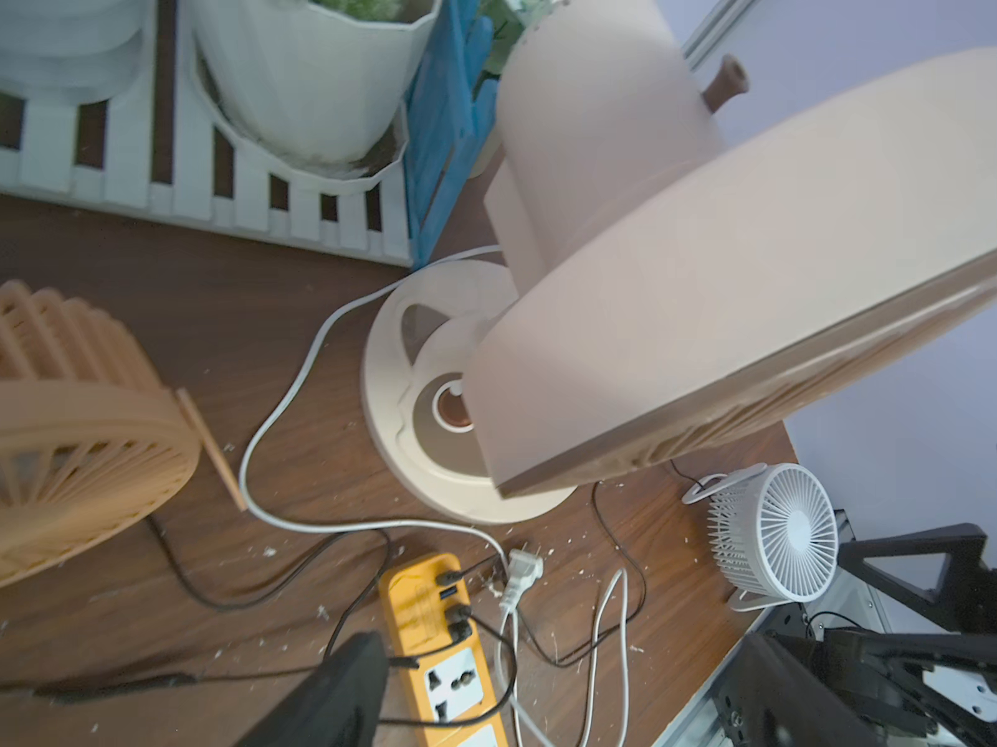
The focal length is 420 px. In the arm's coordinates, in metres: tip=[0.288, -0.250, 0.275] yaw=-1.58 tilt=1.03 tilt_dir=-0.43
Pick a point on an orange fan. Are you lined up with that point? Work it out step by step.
Orange fan: at (81, 439)
Going straight down, the gripper lands at: (353, 616)
Gap right in the picture ≈ -0.117 m
Gap up in the picture ≈ 0.053 m
Picture right, in the arm's axes = (cos(yaw), sin(yaw)) = (cos(-1.58), sin(-1.58)) = (-0.009, -1.000)
Picture up, in the arm's axes = (-sin(yaw), cos(yaw)) = (1.000, -0.009)
Move = gap right × picture right + gap up × picture up = -0.117 × (-0.009, -1.000) + 0.053 × (1.000, -0.009) = (0.054, 0.117) m
New position = tip + move = (0.288, -0.250) + (0.054, 0.117) = (0.342, -0.133) m
Distance to move = √(0.054² + 0.117²) = 0.129 m
Lined up (within 0.02 m)? 0.129 ≥ 0.02, so no
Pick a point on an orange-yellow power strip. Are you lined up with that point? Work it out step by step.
Orange-yellow power strip: at (451, 693)
Going straight down, the gripper lands at: (353, 616)
Gap right in the picture ≈ 0.063 m
Gap up in the picture ≈ -0.042 m
Picture right, in the arm's axes = (cos(yaw), sin(yaw)) = (cos(-1.58), sin(-1.58)) = (-0.009, -1.000)
Picture up, in the arm's axes = (-sin(yaw), cos(yaw)) = (1.000, -0.009)
Move = gap right × picture right + gap up × picture up = 0.063 × (-0.009, -1.000) + (-0.042) × (1.000, -0.009) = (-0.043, -0.063) m
New position = tip + move = (0.288, -0.250) + (-0.043, -0.063) = (0.245, -0.313) m
Distance to move = √((-0.043)² + (-0.063)²) = 0.076 m
Lined up (within 0.02 m)? 0.076 ≥ 0.02, so no
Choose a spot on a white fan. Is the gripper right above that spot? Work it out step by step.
White fan: at (775, 538)
Going straight down, the gripper lands at: (353, 616)
Gap right in the picture ≈ 0.330 m
Gap up in the picture ≈ 0.058 m
Picture right, in the arm's axes = (cos(yaw), sin(yaw)) = (cos(-1.58), sin(-1.58)) = (-0.009, -1.000)
Picture up, in the arm's axes = (-sin(yaw), cos(yaw)) = (1.000, -0.009)
Move = gap right × picture right + gap up × picture up = 0.330 × (-0.009, -1.000) + 0.058 × (1.000, -0.009) = (0.055, -0.331) m
New position = tip + move = (0.288, -0.250) + (0.055, -0.331) = (0.343, -0.581) m
Distance to move = √(0.055² + (-0.331)²) = 0.336 m
Lined up (within 0.02 m)? 0.336 ≥ 0.02, so no
